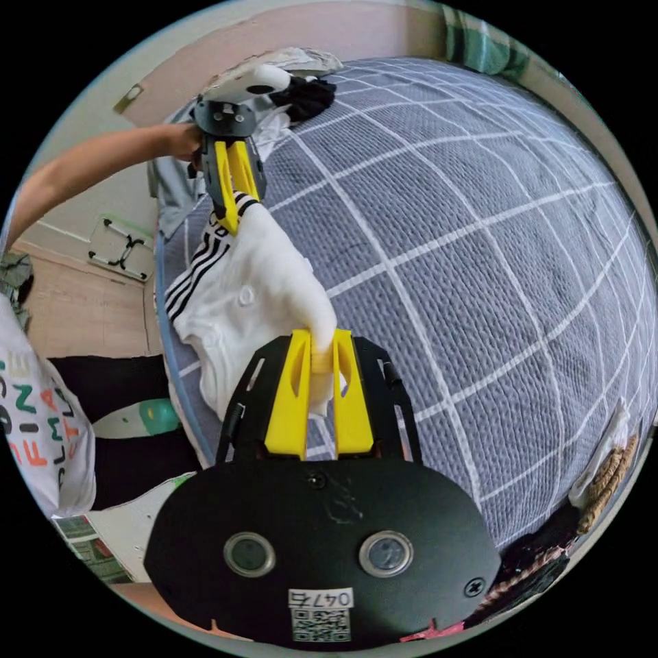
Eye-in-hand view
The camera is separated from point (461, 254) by 19.4 centimeters.
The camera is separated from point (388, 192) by 22.1 centimeters.
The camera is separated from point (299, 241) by 24.4 centimeters.
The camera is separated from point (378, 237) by 21.9 centimeters.
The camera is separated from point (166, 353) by 29.3 centimeters.
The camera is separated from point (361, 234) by 22.5 centimeters.
